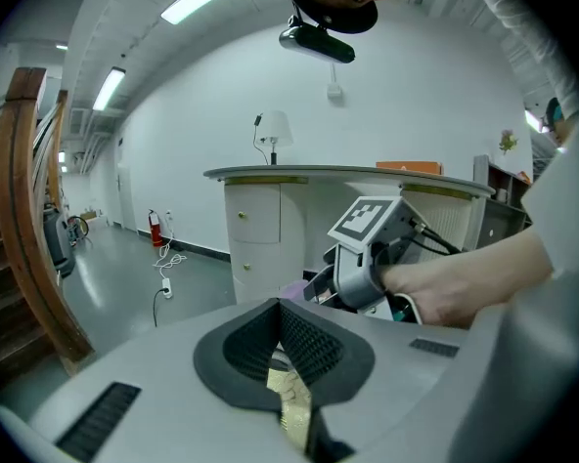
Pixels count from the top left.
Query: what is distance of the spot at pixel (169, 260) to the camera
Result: About 1227 millimeters.
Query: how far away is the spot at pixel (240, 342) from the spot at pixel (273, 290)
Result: About 612 millimeters.
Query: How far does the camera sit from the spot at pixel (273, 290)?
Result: About 636 millimeters.
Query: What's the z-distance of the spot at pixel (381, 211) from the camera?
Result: About 127 millimeters.
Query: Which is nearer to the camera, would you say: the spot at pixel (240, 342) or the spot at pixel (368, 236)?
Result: The spot at pixel (240, 342).
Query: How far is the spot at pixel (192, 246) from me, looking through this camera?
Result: About 1419 millimeters.
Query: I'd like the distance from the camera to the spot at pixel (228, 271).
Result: About 1180 millimeters.
